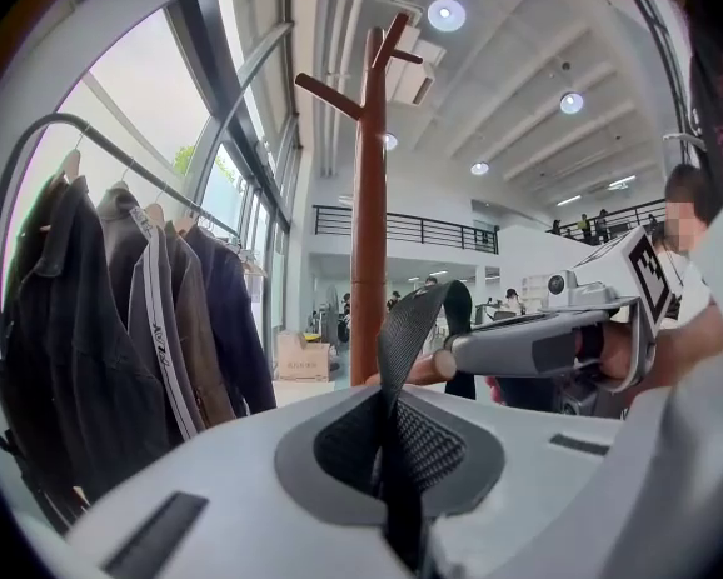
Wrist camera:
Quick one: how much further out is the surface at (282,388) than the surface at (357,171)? Looks like 200 centimeters.
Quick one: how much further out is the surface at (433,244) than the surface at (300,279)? Looks like 163 centimeters.
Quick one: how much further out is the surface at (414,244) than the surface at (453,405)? Looks like 503 centimeters.
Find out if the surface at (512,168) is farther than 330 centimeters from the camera yes
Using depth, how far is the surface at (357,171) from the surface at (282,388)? 262 centimeters or so.
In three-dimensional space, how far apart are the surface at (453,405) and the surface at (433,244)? Approximately 566 centimeters.
